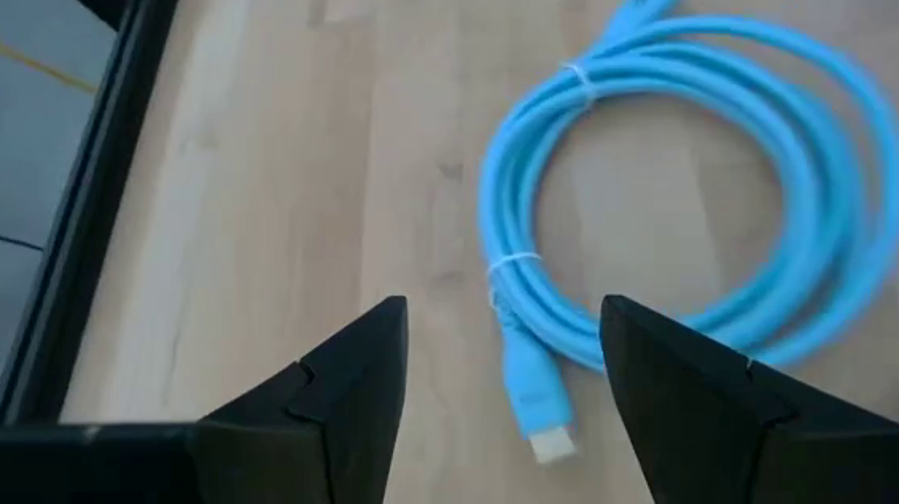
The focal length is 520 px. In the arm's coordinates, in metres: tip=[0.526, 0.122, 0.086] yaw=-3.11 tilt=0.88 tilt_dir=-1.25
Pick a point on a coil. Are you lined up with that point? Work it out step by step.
Coil: pixel (689, 185)
Spot straight below the gripper: (560, 379)
Gap right in the image ≈ 0.054 m
Gap up in the image ≈ 0.065 m
Image right, in the arm's axes = (cos(yaw), sin(yaw)) = (cos(-3.11), sin(-3.11)) = (-1.000, -0.032)
Image up, in the arm's axes = (-sin(yaw), cos(yaw)) = (0.032, -1.000)
Move = gap right × image right + gap up × image up = 0.054 × (-1.000, -0.032) + 0.065 × (0.032, -1.000) = (-0.052, -0.067) m
Goal = tip + move = (0.526, 0.122) + (-0.052, -0.067) = (0.474, 0.055) m
Distance to move = √((-0.052)² + (-0.067)²) = 0.085 m
Lined up (within 0.02 m)? 0.085 ≥ 0.02, so no
